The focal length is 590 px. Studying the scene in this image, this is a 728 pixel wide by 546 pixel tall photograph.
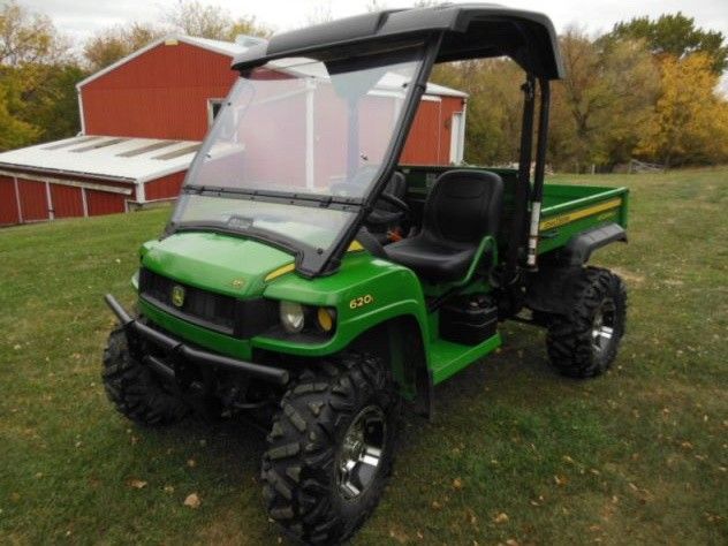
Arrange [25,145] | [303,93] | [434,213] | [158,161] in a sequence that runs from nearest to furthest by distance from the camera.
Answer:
[303,93], [434,213], [158,161], [25,145]

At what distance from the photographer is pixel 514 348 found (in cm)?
498

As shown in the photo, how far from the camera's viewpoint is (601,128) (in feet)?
113

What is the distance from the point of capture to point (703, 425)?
3836 mm

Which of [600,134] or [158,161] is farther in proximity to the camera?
[600,134]

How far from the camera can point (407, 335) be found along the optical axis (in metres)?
3.16

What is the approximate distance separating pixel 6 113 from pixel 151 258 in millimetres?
34709

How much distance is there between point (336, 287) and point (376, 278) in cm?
25

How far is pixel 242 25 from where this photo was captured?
43.8 metres

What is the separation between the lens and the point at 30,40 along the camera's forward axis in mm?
36750

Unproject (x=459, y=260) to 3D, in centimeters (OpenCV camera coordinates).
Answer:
(58, -7, 362)

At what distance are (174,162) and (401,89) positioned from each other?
1635 cm

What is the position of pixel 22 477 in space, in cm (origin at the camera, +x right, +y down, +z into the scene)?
(-186, 111, 323)

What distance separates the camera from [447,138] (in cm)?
1617

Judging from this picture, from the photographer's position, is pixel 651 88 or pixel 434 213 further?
pixel 651 88

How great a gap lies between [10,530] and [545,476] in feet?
9.02

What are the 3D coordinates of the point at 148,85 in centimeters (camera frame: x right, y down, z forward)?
(-771, -668, 2122)

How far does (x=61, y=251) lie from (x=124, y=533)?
6755mm

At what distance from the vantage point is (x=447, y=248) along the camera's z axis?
13.3 ft

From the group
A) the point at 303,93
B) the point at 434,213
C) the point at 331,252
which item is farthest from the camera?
the point at 434,213

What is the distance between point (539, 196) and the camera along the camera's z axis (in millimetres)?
3768

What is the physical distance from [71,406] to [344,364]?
7.53 ft

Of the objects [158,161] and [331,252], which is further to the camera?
[158,161]
